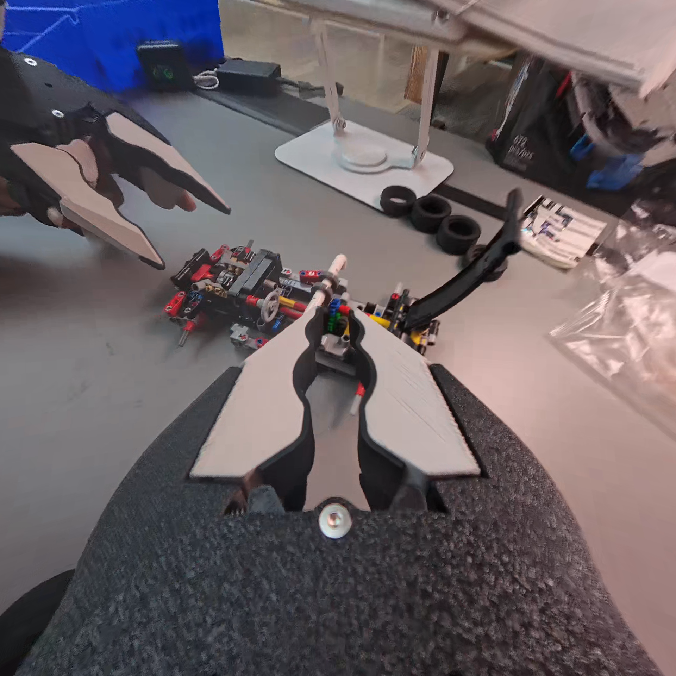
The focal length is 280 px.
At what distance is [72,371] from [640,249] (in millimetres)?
562

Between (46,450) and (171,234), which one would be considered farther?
(171,234)

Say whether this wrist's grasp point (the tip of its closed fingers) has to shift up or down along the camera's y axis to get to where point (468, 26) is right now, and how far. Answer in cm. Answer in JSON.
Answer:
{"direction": "up", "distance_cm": 23.4}

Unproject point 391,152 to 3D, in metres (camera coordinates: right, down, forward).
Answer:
(0.080, -0.275, 0.421)

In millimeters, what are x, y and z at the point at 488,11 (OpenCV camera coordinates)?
(112, -243, 211)

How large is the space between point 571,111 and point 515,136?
0.206ft

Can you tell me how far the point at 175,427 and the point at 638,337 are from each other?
0.34m

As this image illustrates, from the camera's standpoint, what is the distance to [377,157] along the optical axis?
39.7 cm

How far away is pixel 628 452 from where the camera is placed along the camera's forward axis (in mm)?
207

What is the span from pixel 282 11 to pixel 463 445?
18.010 ft

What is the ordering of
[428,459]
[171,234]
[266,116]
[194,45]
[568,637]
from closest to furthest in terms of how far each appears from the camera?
1. [568,637]
2. [428,459]
3. [171,234]
4. [266,116]
5. [194,45]

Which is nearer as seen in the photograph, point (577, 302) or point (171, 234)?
point (577, 302)

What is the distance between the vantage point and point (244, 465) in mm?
65

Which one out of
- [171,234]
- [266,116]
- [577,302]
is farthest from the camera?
[266,116]

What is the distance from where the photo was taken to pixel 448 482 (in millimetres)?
62

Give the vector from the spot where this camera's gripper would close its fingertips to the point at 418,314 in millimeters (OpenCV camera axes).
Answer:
(53, -1, 34)

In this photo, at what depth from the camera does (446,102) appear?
2256mm

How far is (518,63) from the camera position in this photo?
362 mm

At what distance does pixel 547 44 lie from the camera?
0.21 meters

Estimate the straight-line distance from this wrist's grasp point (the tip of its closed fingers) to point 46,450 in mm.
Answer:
227

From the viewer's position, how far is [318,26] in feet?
1.04

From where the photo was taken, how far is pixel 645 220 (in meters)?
0.33

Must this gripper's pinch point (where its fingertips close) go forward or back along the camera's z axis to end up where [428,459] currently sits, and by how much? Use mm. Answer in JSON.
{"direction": "back", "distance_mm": 86}

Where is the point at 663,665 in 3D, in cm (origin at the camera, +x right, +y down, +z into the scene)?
(17.1, 17.2, 14.9)

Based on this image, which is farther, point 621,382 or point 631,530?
point 621,382

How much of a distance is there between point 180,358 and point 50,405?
9.4cm

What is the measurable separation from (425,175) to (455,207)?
0.234 ft
